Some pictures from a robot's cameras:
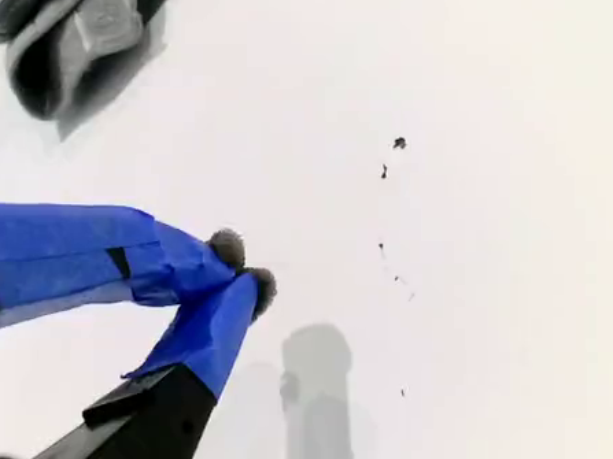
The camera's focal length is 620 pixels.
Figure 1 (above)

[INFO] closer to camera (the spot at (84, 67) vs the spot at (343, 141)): the spot at (343, 141)
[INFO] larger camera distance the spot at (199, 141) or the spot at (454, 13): the spot at (199, 141)
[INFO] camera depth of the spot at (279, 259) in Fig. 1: 18.6 centimeters
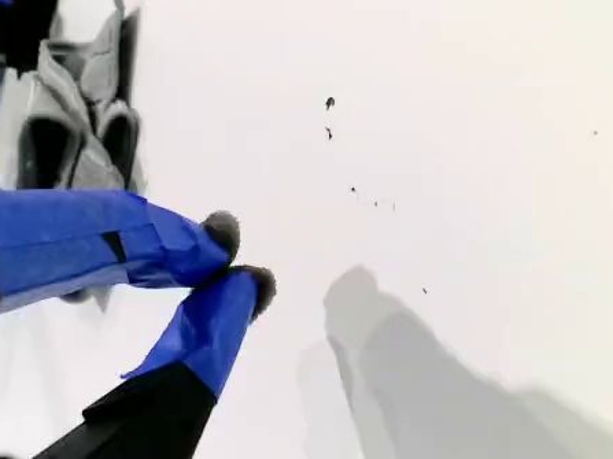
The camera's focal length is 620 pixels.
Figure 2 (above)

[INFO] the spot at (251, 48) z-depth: 22.1 centimeters
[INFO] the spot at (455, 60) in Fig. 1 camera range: 16.9 centimeters
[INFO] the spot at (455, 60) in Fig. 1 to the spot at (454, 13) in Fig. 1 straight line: 1.6 centimeters
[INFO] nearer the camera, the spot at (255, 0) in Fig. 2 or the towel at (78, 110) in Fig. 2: the spot at (255, 0) in Fig. 2
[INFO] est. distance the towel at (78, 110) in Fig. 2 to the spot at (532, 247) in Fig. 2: 30.8 centimeters
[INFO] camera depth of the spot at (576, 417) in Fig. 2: 10.5 centimeters
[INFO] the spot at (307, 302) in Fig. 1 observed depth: 17.3 centimeters
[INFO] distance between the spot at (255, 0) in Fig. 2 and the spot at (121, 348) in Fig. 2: 17.8 centimeters
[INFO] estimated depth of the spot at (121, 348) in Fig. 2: 30.3 centimeters
